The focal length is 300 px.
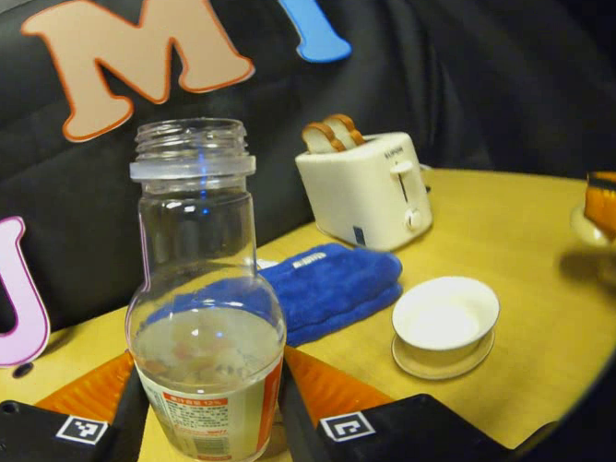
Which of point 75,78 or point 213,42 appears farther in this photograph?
point 213,42

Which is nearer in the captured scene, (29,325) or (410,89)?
(29,325)

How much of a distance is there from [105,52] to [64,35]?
0.303 ft

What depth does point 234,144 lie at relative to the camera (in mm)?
75

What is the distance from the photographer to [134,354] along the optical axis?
0.075 m

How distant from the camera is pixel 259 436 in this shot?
102 mm

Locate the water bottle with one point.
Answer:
[207, 299]

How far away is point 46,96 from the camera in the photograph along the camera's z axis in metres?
0.267

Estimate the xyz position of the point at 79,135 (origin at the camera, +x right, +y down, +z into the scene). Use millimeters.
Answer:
(-325, -167, 317)

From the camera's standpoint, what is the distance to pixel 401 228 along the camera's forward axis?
359 millimetres

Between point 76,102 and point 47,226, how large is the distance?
0.233 metres

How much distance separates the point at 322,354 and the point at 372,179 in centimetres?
21.5

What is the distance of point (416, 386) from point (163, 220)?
218 millimetres

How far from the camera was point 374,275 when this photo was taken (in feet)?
0.932

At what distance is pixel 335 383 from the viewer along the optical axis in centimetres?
9.7

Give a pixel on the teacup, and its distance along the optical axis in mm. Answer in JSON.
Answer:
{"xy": [444, 324], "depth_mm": 186}

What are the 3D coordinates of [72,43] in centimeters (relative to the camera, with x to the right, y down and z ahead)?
(-33.3, -34.6, 25.9)

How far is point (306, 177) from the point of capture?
0.456 meters

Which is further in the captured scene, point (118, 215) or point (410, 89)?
point (410, 89)
